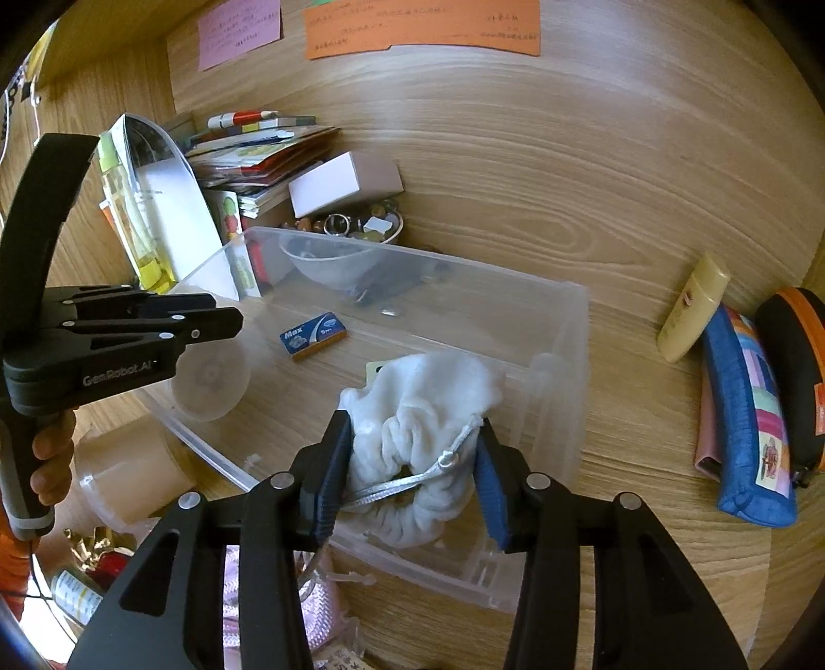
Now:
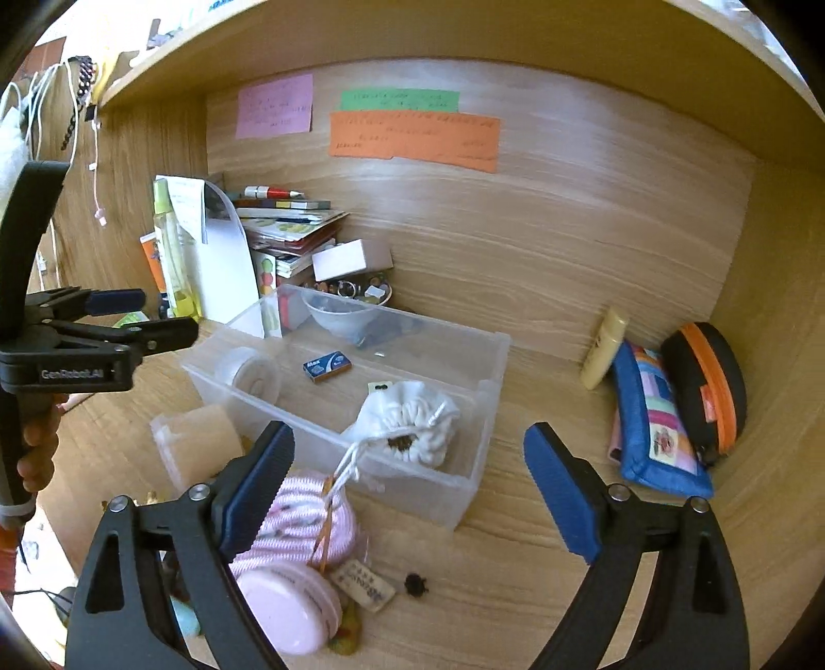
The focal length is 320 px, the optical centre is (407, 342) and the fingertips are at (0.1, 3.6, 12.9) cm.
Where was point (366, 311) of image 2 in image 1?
[364, 253]
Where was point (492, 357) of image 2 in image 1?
[556, 320]
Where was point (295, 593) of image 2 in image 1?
out of view
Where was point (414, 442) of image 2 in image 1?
[419, 495]
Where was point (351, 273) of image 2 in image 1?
[341, 201]
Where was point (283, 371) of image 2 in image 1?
[255, 348]
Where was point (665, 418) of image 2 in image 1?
[772, 423]
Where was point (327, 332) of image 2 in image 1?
[317, 285]
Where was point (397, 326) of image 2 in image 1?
[414, 272]
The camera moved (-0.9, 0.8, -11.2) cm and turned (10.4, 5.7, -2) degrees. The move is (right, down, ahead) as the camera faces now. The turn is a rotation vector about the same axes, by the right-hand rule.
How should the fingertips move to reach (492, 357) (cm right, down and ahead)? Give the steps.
Same point in image 1: (556, 320)
Lens distortion: too large to triangulate
Depth: about 29.7 cm
Right of the camera: about 8.1 cm
Down from the camera: about 1.5 cm
Offset = (right, down, depth) - fingertips = (8.1, 1.5, 29.7) - (0.1, 3.6, 12.9) = (8.0, -2.1, 16.8) cm
Would closing now pinch that exact spot? no
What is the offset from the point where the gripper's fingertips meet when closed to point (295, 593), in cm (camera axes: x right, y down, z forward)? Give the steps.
Same point in image 1: out of view, so can't triangulate
Depth: about 12.5 cm
Right of the camera: about -6.1 cm
Down from the camera: about 13.6 cm
Offset = (right, down, depth) - fingertips = (-6.1, 13.6, 12.5) - (0.1, 3.6, 12.9) = (-6.2, 10.0, -0.4) cm
Would closing now pinch that exact spot? no
